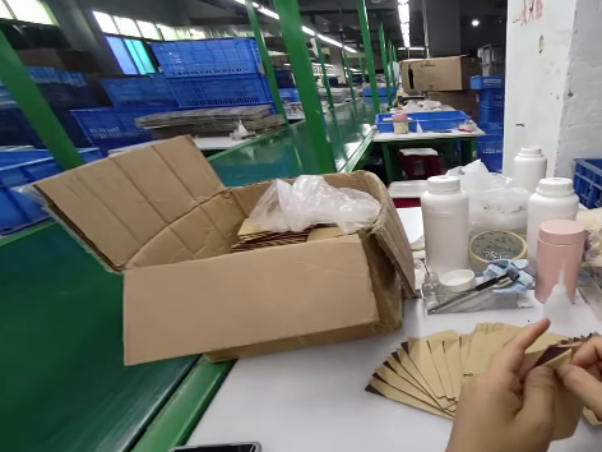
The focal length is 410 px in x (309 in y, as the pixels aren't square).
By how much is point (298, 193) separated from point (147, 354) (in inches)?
11.85

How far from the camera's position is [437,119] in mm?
2305

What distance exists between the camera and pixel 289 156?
308.2cm

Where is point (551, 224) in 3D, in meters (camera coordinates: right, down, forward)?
(0.295, -0.007, 0.434)

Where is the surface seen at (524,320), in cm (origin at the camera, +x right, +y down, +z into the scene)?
(26.2, 15.1, 43.2)

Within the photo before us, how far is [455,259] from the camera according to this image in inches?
22.29

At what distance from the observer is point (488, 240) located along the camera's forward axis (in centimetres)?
60.4

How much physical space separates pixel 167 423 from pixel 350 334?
19.7 centimetres

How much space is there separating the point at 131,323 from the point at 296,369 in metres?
0.166

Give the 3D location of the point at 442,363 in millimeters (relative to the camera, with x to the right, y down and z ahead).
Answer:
(141, 190, 391)

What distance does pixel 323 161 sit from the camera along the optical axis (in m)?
1.156

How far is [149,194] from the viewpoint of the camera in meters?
0.579

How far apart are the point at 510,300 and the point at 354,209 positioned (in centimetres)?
26.9

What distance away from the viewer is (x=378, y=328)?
44.6 cm

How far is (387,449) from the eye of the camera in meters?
0.313

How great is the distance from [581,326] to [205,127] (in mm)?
2556

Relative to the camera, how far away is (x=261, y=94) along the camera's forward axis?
2.988 metres
